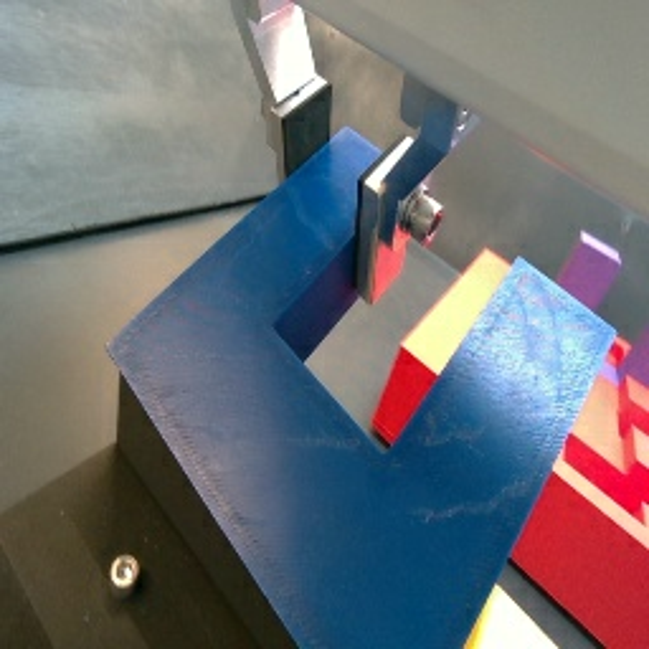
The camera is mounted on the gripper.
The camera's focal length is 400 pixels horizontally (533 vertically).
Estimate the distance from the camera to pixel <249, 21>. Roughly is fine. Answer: 16 centimeters.
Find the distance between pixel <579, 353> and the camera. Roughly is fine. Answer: 15 centimeters.
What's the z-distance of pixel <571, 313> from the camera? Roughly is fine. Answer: 16 centimeters.
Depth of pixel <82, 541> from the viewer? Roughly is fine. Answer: 15 centimeters.
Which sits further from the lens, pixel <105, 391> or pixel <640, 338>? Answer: Pixel <640, 338>.
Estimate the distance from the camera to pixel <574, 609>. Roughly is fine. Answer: 21 centimeters.
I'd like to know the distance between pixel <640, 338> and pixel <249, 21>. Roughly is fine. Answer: 34 centimeters.
